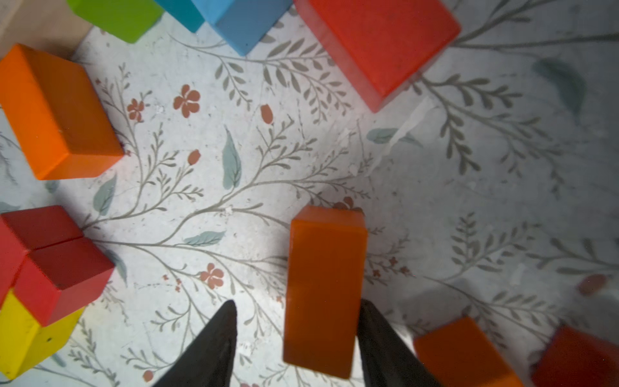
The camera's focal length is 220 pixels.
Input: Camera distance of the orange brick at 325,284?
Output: 83 mm
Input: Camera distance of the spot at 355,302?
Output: 82 mm
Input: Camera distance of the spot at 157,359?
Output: 147 mm
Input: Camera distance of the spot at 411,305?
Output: 107 mm
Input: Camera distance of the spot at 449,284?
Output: 102 mm
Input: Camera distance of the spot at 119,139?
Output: 135 mm
